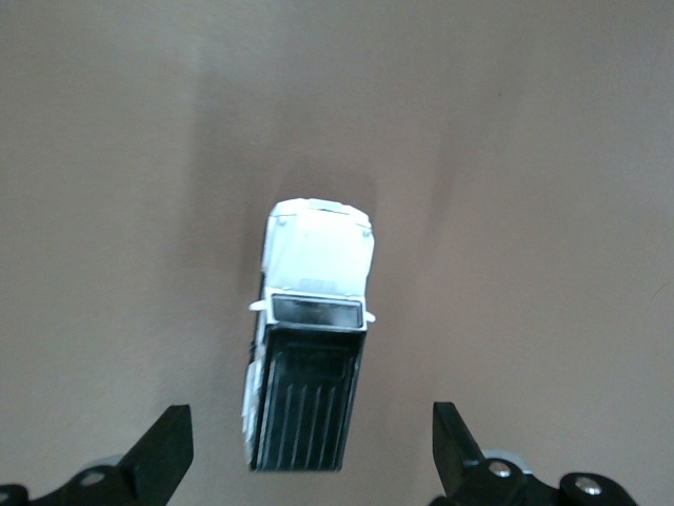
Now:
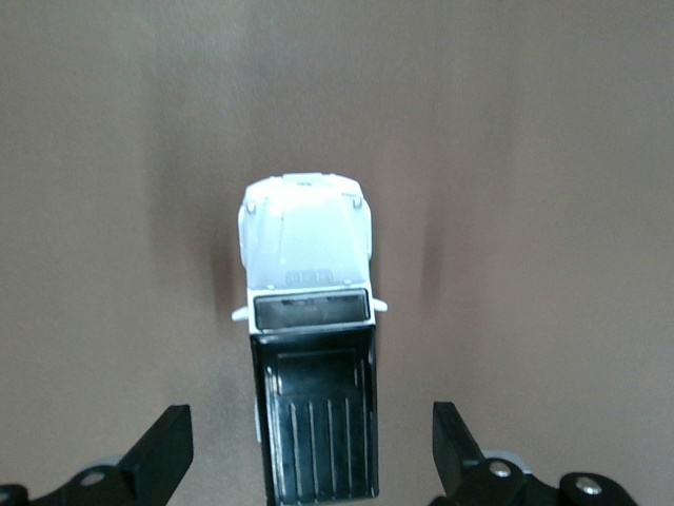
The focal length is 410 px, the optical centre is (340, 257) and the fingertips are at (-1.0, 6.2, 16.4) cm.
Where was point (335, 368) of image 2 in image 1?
[329, 361]
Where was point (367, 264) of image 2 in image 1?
[364, 280]
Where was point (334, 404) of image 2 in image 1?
[323, 390]
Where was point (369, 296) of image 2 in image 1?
[362, 308]
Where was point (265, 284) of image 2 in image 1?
[283, 284]
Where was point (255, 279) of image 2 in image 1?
[275, 280]
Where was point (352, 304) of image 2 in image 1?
[349, 312]
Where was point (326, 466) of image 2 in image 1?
[306, 441]
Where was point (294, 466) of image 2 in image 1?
[280, 437]
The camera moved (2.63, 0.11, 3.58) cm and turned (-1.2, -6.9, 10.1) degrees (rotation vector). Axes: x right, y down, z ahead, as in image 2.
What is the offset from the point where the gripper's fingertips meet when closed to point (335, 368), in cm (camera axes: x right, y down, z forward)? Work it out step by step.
Same point in image 1: (329, 361)
Lens distortion: small
With the camera's turn undone = (329, 361) rotated by (1.2, 6.9, -10.1) degrees = (396, 349)
Shift in x = 396 - 335 = 61 px
Pixels from centre = 396 - 340 = 56 px
Depth = (focal length · move right - pixels from centre · move ahead) / shift = (410 · 2.63 - 56 · 3.58) / 61 = (1078.3 - 200.48) / 61 = 877.82 / 61 = 14.4 cm
Right of the camera = (x - centre x) · depth / focal length = (335 - 340) · 14.4 / 410 = -0.2 cm
Down from the camera = (y - centre y) · depth / focal length = (368 - 257) · 14.4 / 410 = 3.9 cm
Offset = (right, down, depth) - fingertips = (-0.2, 3.9, 14.4) - (-1.0, 6.2, 16.4) = (0.8, -2.3, -2.0) cm
Would closing now pinch that exact spot? no
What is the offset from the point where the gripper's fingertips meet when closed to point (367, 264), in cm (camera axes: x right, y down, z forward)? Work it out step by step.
Same point in image 1: (364, 280)
Lens distortion: small
With the camera's turn undone = (364, 280) rotated by (1.2, 6.9, -10.1) degrees = (417, 263)
Shift in x = 417 - 367 = 50 px
Pixels from centre = 417 - 340 = 77 px
Depth = (focal length · move right - pixels from centre · move ahead) / shift = (410 · 2.63 - 77 · 3.58) / 50 = (1078.3 - 275.66) / 50 = 802.64 / 50 = 16.1 cm
Right of the camera = (x - centre x) · depth / focal length = (367 - 340) · 16.1 / 410 = 1.1 cm
Down from the camera = (y - centre y) · depth / focal length = (264 - 257) · 16.1 / 410 = 0.3 cm
Offset = (right, down, depth) - fingertips = (1.1, 0.3, 16.1) - (-1.0, 6.2, 16.4) = (2.1, -5.9, -0.3) cm
Would closing now pinch that exact spot? no
